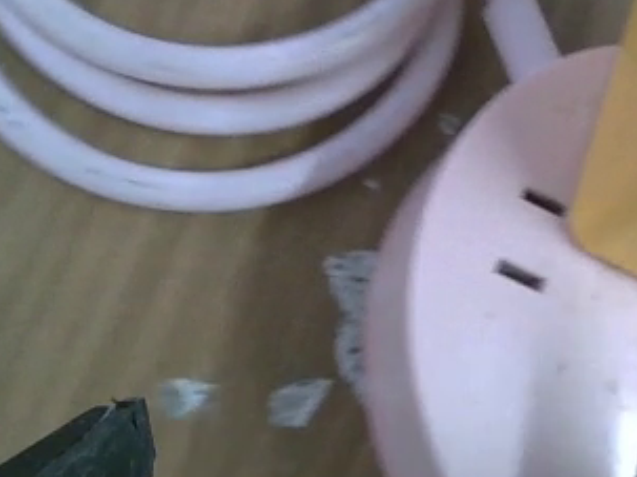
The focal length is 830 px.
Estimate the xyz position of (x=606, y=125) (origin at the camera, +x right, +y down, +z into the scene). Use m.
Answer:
(0.044, -0.017, 0.120)

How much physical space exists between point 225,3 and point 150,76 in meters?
0.02

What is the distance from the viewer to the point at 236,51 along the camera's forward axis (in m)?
0.14

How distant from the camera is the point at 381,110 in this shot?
156mm

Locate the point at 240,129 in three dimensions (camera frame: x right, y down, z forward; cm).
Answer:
(-1.4, -2.0, 15.1)

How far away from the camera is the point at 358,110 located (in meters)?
0.16

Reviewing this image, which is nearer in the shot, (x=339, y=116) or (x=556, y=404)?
(x=556, y=404)

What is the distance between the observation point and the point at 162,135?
152 mm

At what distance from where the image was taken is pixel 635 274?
0.392 feet

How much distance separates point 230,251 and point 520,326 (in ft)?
0.18

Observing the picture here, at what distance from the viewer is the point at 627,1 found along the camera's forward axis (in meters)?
0.17

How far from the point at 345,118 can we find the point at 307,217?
0.02m

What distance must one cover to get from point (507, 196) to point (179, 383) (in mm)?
64

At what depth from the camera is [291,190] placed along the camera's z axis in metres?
0.15

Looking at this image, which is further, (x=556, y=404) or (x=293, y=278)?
(x=293, y=278)

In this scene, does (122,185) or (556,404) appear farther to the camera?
(122,185)

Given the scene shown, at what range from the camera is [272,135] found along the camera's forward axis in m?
0.15

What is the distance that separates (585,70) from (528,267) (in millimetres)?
36

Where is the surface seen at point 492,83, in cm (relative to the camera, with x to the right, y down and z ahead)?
(3.5, -3.1, 16.1)

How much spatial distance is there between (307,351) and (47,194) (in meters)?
0.05

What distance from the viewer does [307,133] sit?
0.15 metres
